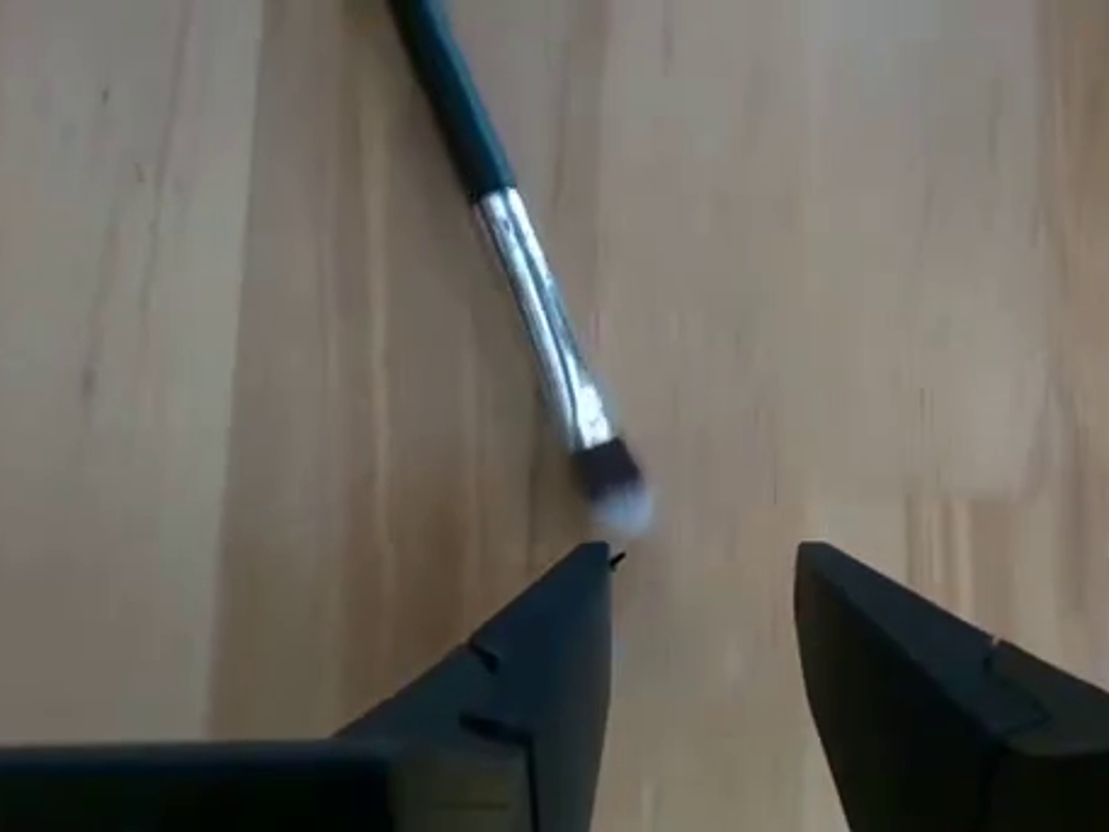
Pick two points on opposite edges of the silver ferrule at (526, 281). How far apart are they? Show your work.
Actual size ≈ 4.2 cm
Edges: (490, 194), (595, 444)
Size in pixels = √((595 - 490)² + (444 - 194)²) = 271 px
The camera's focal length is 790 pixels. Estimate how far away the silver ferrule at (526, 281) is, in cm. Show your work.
Depth = focal length · actual size / size in pixels = 790 · 4.2 / 271 = 12.2 cm
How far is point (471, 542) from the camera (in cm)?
11.8
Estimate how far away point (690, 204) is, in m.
0.129
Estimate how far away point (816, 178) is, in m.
0.133
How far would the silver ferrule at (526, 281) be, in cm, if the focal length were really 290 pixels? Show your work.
Depth = focal length · actual size / size in pixels = 290 · 4.2 / 271 = 4.5 cm
